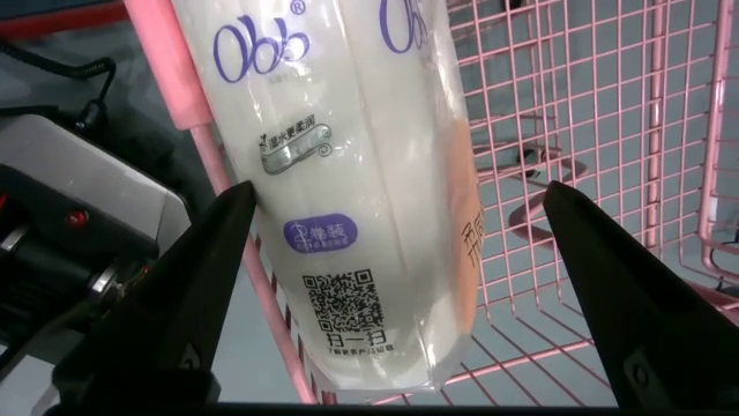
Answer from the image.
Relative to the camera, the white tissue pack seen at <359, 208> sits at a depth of 124 millimeters.
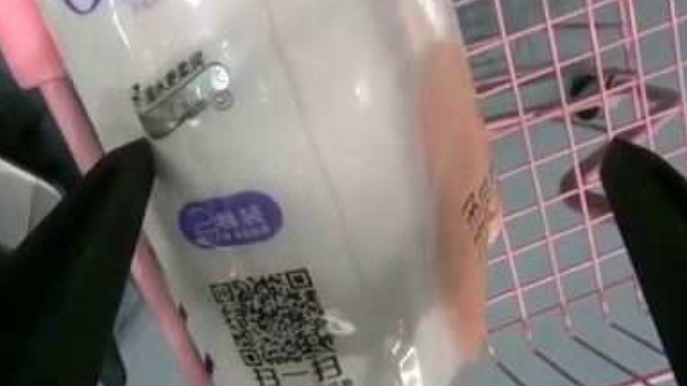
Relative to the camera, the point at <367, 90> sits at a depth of 131 millimeters.
